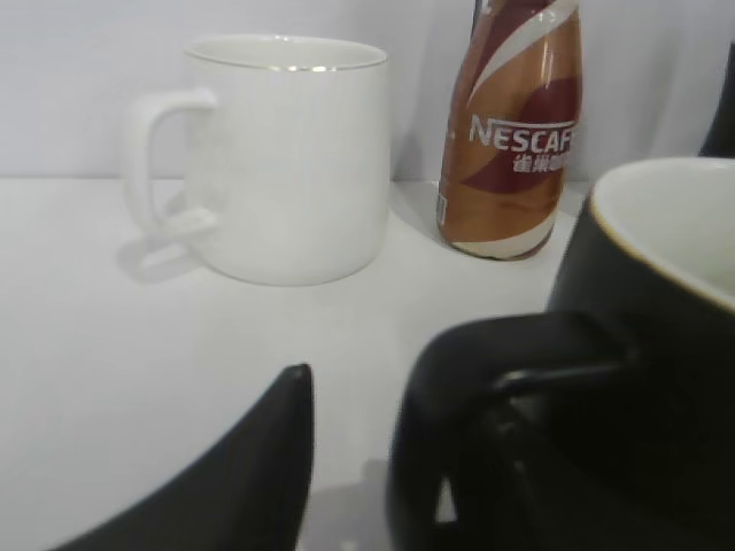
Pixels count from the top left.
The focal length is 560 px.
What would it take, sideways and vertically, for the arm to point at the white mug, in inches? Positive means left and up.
[1.3, 1.0]
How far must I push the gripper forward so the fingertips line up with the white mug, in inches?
4.2
